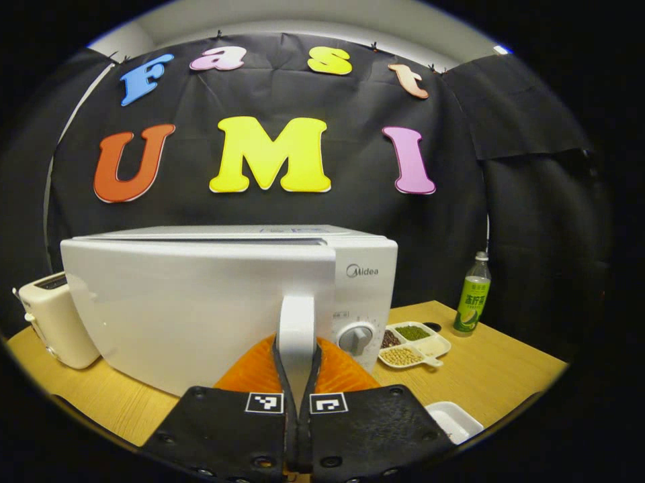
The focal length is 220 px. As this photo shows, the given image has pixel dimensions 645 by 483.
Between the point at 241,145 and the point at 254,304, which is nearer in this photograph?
the point at 254,304

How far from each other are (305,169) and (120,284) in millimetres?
555

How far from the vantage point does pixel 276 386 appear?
0.248 ft

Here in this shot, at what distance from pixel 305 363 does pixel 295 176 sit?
1.815ft

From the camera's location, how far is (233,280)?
0.396ft

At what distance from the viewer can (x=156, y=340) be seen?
0.388 ft

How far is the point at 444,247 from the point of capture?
0.688m

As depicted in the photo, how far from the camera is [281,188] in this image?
1.849 ft

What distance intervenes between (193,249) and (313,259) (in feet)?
0.249

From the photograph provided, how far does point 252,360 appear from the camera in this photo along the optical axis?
95mm

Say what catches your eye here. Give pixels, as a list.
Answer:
- wooden table [498, 369]

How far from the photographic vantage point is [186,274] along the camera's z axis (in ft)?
0.379

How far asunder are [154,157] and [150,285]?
0.595m

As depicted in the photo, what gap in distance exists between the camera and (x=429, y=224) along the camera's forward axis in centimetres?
66.7

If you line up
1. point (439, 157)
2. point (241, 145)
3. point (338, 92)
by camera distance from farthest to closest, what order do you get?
point (439, 157) > point (338, 92) > point (241, 145)

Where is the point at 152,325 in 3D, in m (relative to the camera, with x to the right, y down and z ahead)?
(-0.131, 0.075, 0.116)

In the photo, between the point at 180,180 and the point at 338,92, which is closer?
the point at 180,180

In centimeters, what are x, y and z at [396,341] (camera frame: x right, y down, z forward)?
(14.9, 21.8, 36.0)
